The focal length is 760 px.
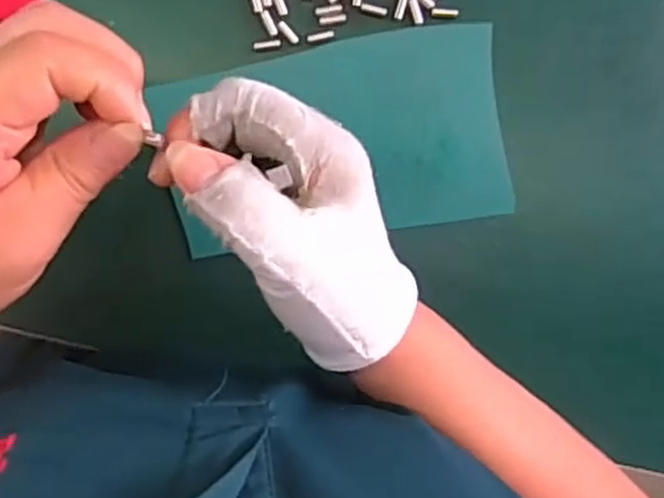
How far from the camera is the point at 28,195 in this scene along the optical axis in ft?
0.842

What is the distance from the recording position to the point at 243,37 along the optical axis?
387 millimetres

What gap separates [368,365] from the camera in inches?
11.79

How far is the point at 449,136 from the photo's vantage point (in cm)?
39.5

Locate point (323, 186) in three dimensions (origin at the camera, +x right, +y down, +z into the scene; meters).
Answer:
(-0.003, -0.022, 0.273)

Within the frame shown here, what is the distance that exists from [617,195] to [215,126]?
0.250 meters

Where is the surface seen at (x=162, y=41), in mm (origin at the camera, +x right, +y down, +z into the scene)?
(-85, -105, 386)

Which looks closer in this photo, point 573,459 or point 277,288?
point 277,288

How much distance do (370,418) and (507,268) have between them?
0.147 metres

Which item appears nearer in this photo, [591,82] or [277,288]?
[277,288]

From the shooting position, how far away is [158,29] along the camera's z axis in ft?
1.263

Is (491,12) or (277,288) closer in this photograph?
(277,288)

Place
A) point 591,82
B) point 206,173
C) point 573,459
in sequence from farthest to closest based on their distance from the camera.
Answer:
1. point 591,82
2. point 573,459
3. point 206,173

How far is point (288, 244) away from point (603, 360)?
0.241m

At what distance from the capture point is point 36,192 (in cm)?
25.8

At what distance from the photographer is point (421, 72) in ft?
1.286

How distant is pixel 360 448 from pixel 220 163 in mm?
113

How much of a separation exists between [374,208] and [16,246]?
13.0 cm

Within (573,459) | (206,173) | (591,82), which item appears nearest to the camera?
(206,173)

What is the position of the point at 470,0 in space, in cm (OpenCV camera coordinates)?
(7.2, -12.9, 39.4)

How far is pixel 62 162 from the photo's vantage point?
263 millimetres

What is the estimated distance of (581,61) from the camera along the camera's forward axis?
40.5 cm

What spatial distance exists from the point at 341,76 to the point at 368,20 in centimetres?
3.1
